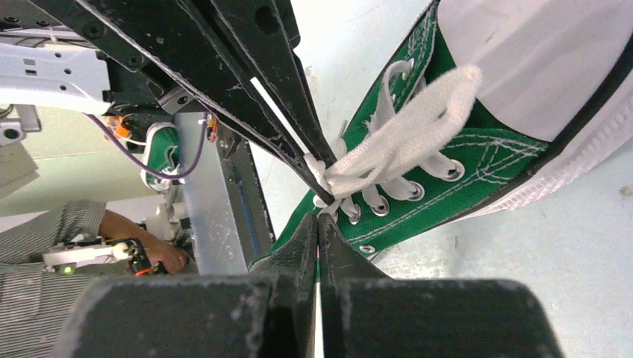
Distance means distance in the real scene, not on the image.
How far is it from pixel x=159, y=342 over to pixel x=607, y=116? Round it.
12 centimetres
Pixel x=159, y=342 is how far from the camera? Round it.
3 centimetres
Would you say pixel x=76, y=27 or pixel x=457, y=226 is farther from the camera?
pixel x=457, y=226
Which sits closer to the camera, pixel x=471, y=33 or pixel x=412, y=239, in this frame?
pixel x=471, y=33
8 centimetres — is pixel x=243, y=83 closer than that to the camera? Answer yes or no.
no
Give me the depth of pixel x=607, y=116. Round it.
9 centimetres
